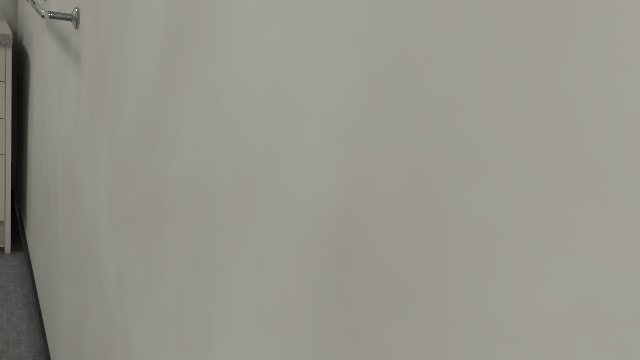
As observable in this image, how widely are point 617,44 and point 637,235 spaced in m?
0.07

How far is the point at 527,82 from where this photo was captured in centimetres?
24.3

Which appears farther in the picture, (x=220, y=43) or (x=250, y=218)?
(x=220, y=43)

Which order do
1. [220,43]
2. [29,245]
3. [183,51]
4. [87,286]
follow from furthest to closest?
[29,245]
[87,286]
[183,51]
[220,43]

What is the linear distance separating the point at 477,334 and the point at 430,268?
0.04 metres

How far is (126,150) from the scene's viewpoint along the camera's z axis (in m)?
0.86

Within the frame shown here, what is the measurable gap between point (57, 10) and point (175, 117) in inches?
40.63

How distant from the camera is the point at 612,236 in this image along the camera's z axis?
0.21 meters

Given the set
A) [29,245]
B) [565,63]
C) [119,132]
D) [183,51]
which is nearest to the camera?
[565,63]

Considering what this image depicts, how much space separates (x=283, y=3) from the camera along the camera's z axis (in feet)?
1.41

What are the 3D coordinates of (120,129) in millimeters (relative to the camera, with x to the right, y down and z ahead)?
(-317, -80, 888)

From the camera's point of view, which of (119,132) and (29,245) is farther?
(29,245)

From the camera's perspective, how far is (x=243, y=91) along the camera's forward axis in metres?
0.49

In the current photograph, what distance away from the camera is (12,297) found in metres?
2.06

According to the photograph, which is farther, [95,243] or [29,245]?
[29,245]

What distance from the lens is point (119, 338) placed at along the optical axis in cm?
91.9

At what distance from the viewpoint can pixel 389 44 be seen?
0.32 metres

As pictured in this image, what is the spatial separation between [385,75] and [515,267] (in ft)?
0.44

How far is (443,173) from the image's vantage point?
0.29m

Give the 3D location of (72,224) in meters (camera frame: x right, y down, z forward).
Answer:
(-0.582, 0.105, 1.314)

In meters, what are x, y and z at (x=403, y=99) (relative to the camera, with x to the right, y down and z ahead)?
(0.047, -0.045, 0.313)

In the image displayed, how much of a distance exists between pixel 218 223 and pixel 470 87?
0.34m

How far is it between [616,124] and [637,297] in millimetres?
64
